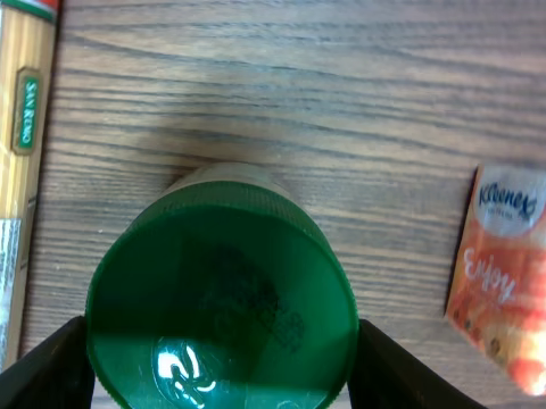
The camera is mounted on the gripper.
Prompt: From the camera's view, does the long orange package at 521,293 add to the count of things on the gripper's right side?
Response: Yes.

Prompt: Which vertical line of a 3x3 composition grid lies farther from the long orange package at 521,293: right or left?
Response: Left.

